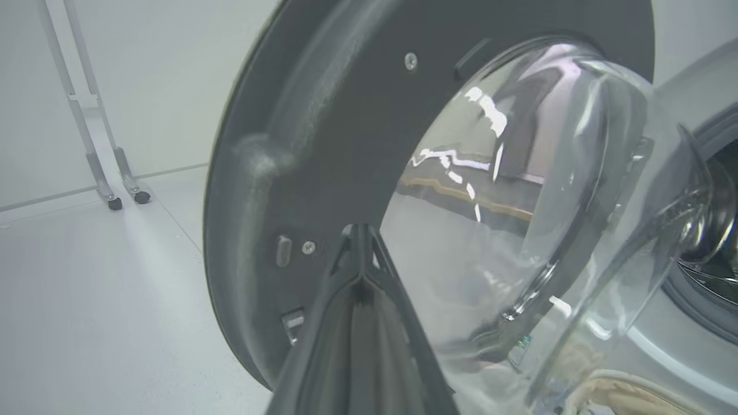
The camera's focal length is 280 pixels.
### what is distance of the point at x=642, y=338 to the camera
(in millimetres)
About 397 millimetres.

